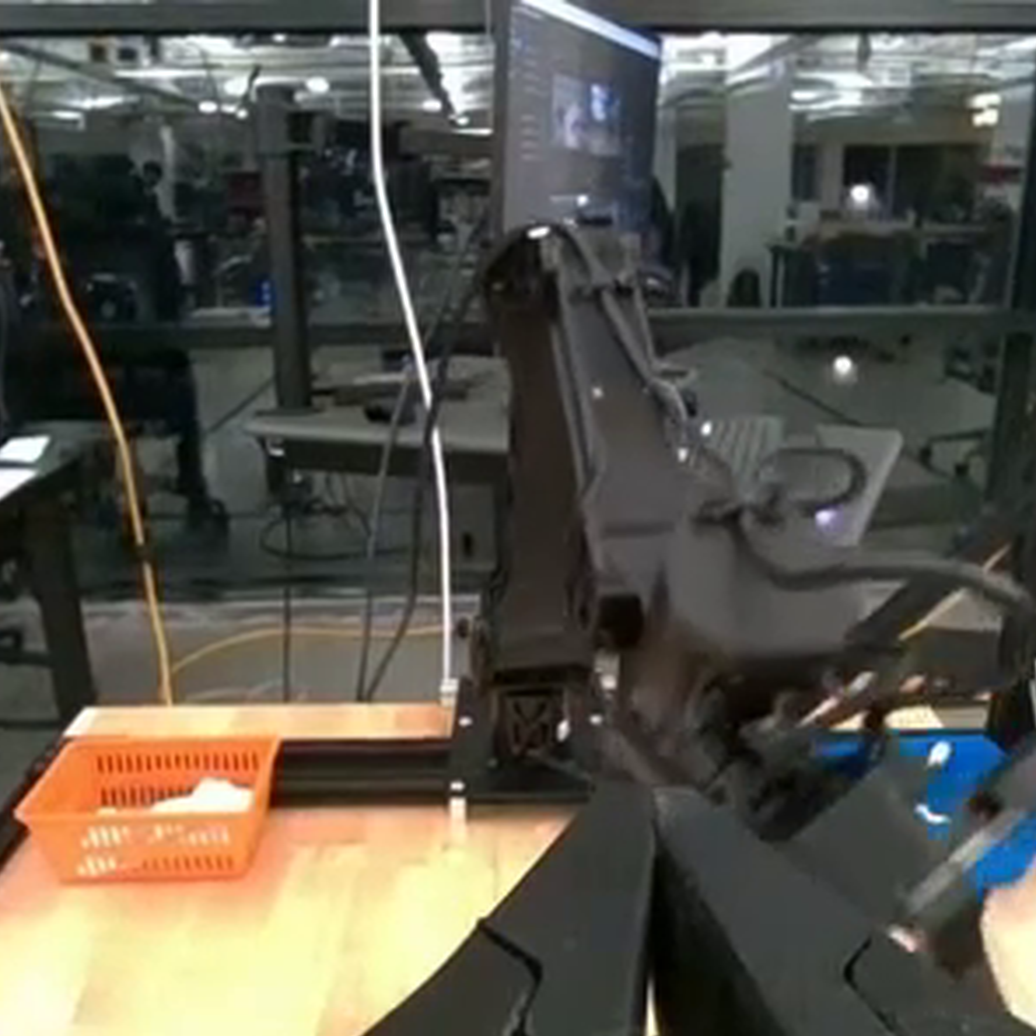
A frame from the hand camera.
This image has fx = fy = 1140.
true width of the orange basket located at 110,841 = 16.3 cm.
